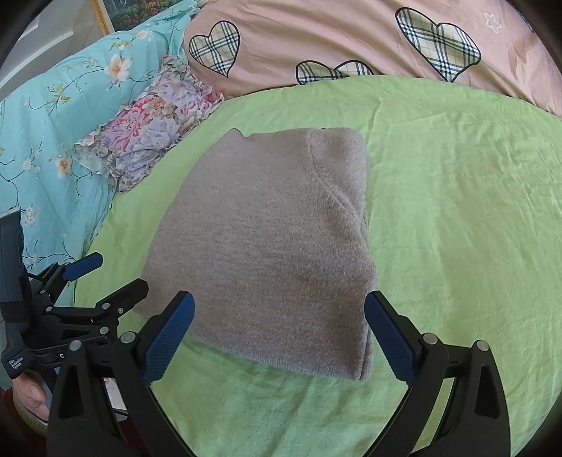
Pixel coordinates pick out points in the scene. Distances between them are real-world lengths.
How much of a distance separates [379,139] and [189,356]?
1.204 feet

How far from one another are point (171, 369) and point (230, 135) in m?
0.337

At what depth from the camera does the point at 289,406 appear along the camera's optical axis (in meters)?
0.118

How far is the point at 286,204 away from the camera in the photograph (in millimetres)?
181

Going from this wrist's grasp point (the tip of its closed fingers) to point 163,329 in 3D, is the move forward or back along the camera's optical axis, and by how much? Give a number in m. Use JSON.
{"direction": "back", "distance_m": 0.057}

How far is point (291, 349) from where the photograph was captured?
4.86 inches

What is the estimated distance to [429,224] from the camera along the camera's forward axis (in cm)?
18.4

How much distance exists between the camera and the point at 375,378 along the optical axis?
0.382ft

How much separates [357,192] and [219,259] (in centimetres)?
12.8

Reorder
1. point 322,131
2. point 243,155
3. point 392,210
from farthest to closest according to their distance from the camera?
point 243,155 → point 322,131 → point 392,210

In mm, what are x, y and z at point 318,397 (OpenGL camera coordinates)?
(29, -119, -118)

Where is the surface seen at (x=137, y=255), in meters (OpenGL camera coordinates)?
(-0.218, -0.039, -0.280)

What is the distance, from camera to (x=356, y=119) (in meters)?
0.320

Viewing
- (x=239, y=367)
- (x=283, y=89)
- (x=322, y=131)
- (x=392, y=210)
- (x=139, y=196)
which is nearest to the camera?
(x=239, y=367)

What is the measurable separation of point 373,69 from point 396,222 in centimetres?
42.0

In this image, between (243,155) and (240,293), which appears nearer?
(240,293)

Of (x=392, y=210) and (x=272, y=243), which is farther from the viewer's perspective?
(x=392, y=210)

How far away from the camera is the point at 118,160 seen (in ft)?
1.463

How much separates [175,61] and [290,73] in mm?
396

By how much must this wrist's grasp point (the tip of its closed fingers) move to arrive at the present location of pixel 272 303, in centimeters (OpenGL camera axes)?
(-0.5, -1.4, -1.4)

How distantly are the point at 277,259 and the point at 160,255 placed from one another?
0.123m

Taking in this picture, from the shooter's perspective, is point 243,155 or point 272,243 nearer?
point 272,243

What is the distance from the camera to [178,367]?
0.512ft

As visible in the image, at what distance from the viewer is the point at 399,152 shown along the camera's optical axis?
25.7 cm

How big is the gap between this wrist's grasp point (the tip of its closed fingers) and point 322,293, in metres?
0.030

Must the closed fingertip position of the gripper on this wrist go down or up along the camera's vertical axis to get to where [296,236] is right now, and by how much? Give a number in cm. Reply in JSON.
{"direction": "up", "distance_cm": 3.2}

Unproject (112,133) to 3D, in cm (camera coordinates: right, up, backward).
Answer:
(-44.3, 26.0, -40.3)
